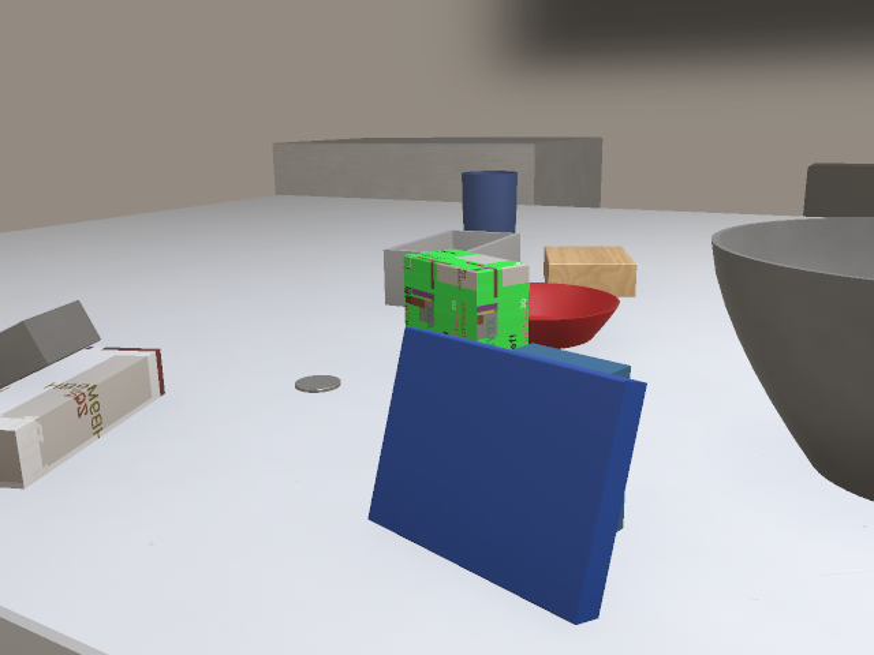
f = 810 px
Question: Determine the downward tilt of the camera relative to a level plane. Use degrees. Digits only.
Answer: 15

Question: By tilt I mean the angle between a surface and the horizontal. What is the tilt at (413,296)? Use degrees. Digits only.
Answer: 90

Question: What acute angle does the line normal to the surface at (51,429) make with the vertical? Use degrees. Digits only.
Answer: 90

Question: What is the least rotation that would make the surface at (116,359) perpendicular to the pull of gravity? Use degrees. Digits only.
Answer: 0

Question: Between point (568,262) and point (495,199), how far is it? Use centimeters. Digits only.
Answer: 20.2

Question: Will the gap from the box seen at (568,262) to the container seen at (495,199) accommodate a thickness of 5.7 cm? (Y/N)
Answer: Y

